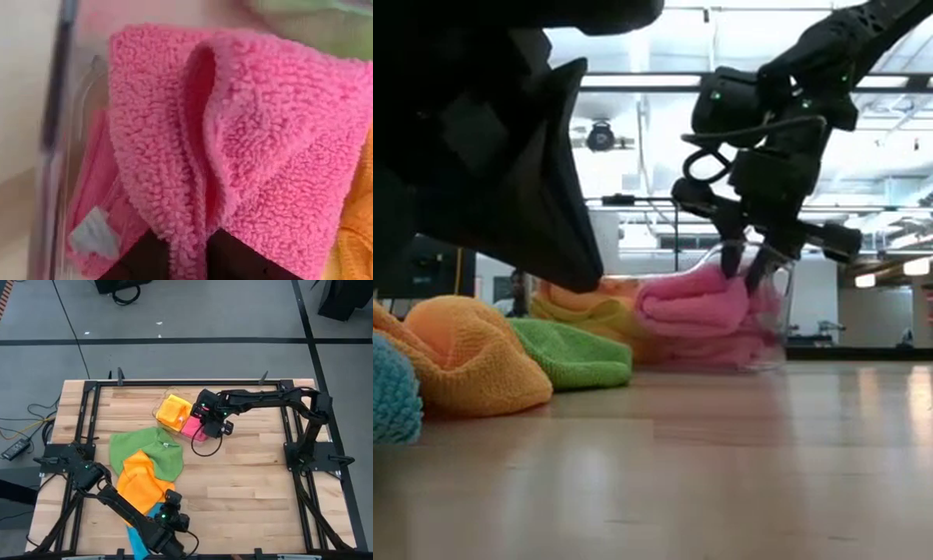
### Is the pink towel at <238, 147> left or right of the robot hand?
right

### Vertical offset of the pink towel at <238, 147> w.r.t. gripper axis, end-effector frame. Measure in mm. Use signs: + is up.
32

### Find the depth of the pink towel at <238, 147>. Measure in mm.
92

